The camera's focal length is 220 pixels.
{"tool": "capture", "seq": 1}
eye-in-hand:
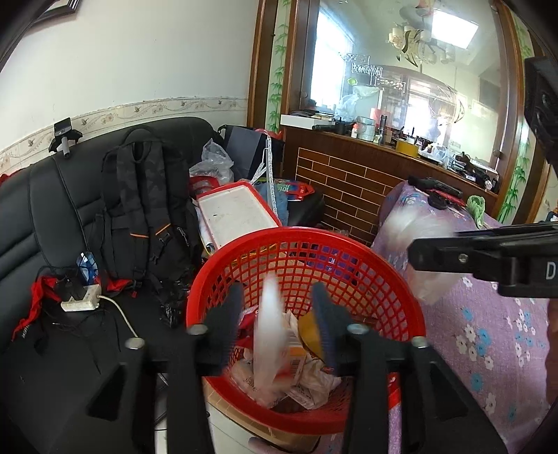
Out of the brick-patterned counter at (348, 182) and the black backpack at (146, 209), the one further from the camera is the brick-patterned counter.
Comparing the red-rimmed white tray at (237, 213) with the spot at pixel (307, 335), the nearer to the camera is the spot at pixel (307, 335).
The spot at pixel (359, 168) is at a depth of 36.5 in.
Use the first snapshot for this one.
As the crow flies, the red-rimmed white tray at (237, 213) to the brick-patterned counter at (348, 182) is 22.9 in.
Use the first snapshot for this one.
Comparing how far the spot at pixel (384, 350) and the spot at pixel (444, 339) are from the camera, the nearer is the spot at pixel (384, 350).
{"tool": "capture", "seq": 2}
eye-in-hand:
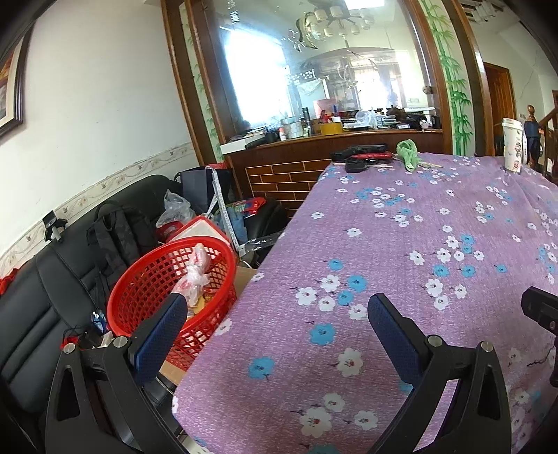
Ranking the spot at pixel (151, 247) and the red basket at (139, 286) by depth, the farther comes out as the spot at pixel (151, 247).
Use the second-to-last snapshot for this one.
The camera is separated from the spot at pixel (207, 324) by 3.1 in.
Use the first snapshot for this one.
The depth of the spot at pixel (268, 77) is 44.2 in.
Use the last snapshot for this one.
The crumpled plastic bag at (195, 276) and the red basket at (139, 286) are 4.5 in apart.
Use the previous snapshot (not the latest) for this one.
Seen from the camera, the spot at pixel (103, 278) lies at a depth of 19.5 in.
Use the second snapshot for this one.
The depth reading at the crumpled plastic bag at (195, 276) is 11.6 in.
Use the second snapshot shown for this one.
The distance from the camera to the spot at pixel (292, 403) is 5.0 in.
